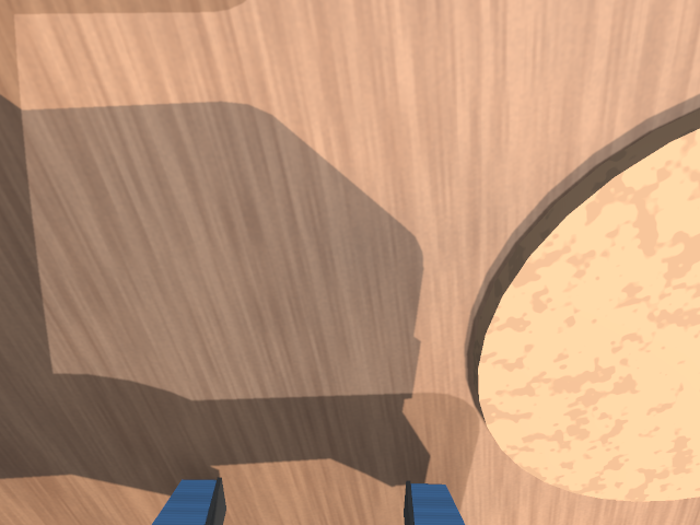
Which one is farther, camera-wise: the point at (105, 465) or the point at (374, 176)?
A) the point at (105, 465)
B) the point at (374, 176)
Answer: A
How far from the camera would you say the point at (65, 523) is?
A) 0.067m
B) 0.229m
C) 0.124m
Answer: C
depth from camera for the point at (499, 469)
A) 0.040m
B) 0.084m
C) 0.058m
D) 0.121m
Answer: D
distance camera the point at (618, 230)
A) 0.047m
B) 0.083m
Answer: B
